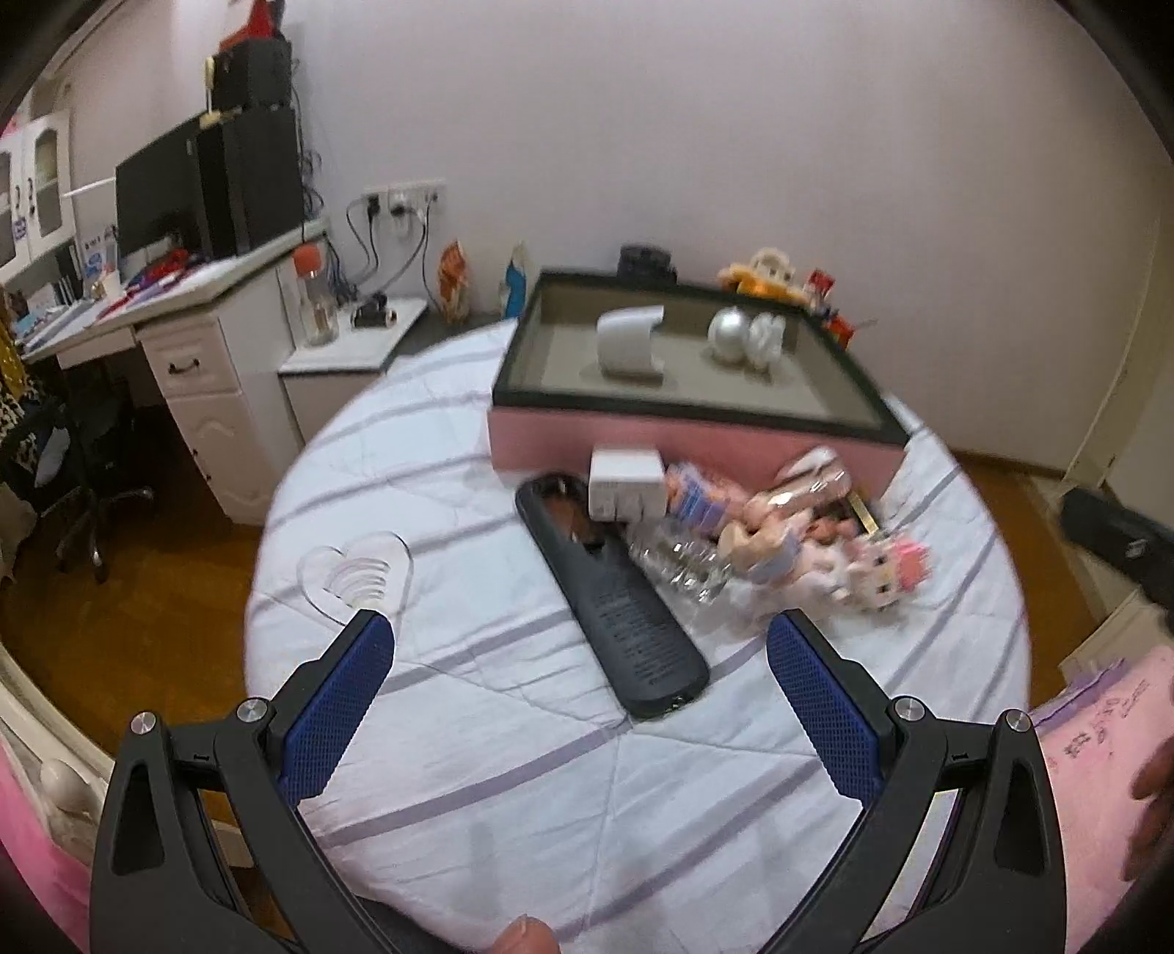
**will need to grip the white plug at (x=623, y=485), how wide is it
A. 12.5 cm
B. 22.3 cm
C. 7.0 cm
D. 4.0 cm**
D.

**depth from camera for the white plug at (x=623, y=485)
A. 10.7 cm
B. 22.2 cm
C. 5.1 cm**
B.

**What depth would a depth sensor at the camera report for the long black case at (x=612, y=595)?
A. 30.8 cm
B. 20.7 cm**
B.

